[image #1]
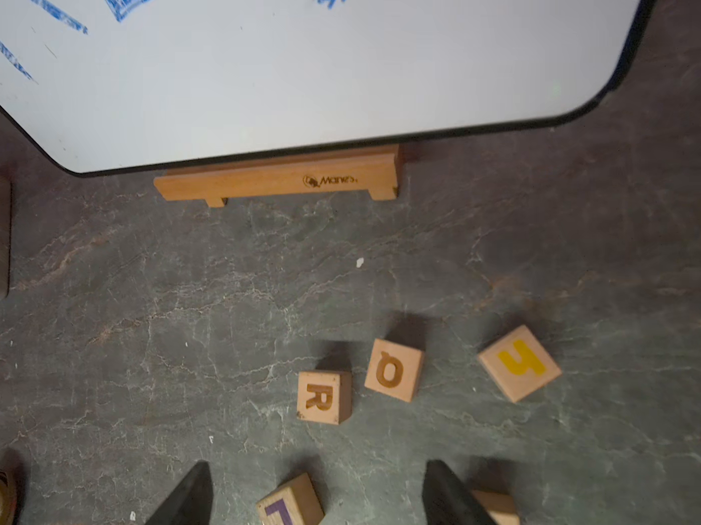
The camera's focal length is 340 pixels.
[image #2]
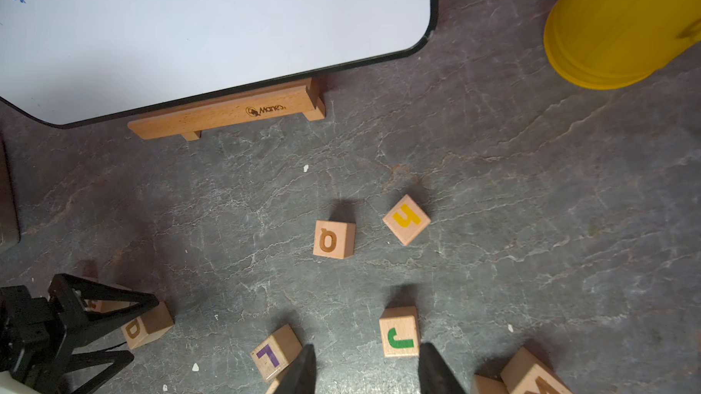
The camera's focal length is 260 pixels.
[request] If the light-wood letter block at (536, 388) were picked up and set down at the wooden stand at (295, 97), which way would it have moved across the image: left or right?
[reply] Left.
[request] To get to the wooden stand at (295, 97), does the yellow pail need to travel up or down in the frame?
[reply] Down.
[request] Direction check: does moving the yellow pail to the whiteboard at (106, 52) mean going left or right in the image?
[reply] Left.
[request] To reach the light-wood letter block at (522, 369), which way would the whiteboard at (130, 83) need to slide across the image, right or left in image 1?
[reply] Right.
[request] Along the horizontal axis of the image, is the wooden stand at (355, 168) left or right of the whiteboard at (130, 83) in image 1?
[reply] Right.
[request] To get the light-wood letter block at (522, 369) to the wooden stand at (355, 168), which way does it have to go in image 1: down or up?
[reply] Up.
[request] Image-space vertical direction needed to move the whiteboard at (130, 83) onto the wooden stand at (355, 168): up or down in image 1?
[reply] Down.
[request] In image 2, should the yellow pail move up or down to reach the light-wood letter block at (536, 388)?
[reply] Down.
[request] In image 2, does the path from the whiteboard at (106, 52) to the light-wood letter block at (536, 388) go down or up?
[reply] Down.
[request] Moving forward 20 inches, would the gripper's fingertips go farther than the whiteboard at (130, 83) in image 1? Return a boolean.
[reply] True
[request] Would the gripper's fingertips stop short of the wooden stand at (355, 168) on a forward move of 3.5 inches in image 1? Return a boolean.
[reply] True
